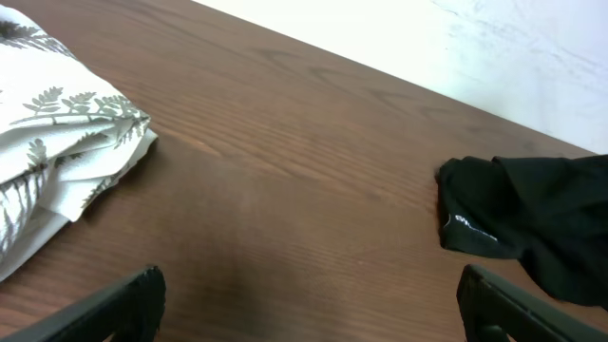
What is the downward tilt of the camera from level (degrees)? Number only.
42
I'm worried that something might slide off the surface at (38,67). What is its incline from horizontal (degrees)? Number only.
14
